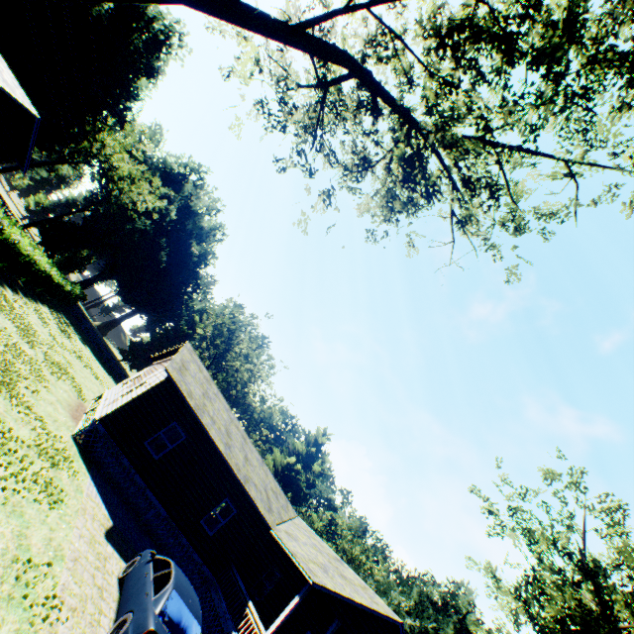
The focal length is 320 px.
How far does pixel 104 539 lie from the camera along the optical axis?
10383 millimetres

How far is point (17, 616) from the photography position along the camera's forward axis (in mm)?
5465

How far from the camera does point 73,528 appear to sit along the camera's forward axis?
9.02 meters

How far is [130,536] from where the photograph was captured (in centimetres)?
1266

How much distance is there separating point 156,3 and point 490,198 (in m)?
11.5

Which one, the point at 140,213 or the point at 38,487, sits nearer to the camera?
the point at 38,487

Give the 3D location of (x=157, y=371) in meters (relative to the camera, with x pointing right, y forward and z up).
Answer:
(-9.68, 19.17, -3.33)

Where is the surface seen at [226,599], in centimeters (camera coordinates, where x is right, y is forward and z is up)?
(-457, 1597, -1425)

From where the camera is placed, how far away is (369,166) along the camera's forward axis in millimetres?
12969

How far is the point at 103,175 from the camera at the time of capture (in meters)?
48.9

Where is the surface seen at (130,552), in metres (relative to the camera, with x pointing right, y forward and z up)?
(-6.88, 11.67, -8.66)

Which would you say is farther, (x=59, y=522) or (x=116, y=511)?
(x=116, y=511)

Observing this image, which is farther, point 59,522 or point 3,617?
point 59,522

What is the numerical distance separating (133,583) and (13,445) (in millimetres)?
5053

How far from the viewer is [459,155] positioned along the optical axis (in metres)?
12.6

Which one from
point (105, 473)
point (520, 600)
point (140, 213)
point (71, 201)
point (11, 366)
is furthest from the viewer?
point (71, 201)

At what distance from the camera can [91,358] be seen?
35.6 metres

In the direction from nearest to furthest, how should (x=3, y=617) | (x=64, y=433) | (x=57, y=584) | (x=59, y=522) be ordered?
(x=3, y=617)
(x=57, y=584)
(x=59, y=522)
(x=64, y=433)

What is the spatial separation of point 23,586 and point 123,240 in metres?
59.2

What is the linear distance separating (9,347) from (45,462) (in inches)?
258

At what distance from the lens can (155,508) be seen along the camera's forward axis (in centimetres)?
1499

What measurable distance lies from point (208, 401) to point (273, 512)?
24.6 ft

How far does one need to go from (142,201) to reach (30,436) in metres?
56.7
